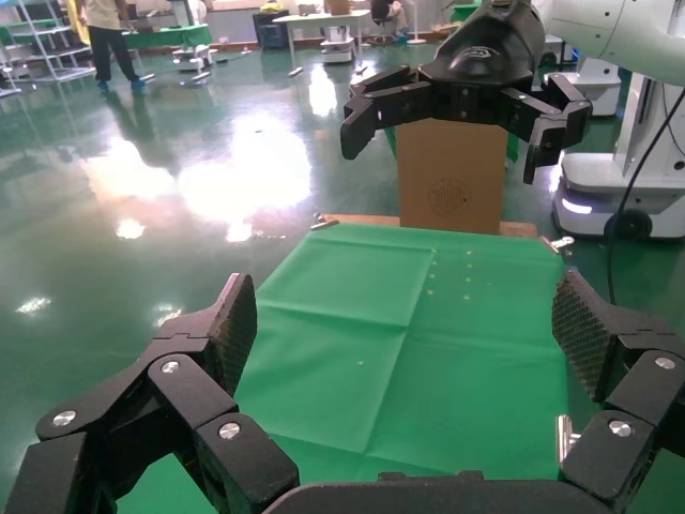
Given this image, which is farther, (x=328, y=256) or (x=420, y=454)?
(x=328, y=256)

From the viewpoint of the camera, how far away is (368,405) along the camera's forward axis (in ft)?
2.294

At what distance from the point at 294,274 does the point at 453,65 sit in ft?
2.376

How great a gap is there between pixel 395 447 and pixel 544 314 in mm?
411

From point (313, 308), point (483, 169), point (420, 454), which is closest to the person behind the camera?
point (420, 454)

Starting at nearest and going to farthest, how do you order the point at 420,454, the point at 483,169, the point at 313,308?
the point at 420,454, the point at 313,308, the point at 483,169

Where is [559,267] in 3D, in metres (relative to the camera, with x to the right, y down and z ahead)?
(0.476, 0.022, 0.991)

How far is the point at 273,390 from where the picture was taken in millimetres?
727

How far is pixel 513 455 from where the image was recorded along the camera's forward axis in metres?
0.618

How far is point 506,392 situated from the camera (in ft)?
2.329

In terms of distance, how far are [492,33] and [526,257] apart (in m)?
0.806

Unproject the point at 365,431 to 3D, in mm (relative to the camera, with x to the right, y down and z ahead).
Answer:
(34, 249, 661)

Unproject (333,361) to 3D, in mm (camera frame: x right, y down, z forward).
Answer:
(-14, 174, 778)

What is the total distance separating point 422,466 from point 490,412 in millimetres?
142

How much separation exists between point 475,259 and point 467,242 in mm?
77

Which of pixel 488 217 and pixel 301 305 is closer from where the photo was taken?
pixel 301 305

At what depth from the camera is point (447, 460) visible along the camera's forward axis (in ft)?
2.023

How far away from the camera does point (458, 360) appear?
77.3cm

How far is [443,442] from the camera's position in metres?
0.640

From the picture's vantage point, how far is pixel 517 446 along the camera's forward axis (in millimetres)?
630

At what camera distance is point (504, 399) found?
0.697 meters

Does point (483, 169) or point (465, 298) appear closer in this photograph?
point (465, 298)

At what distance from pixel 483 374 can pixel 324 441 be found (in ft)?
0.915
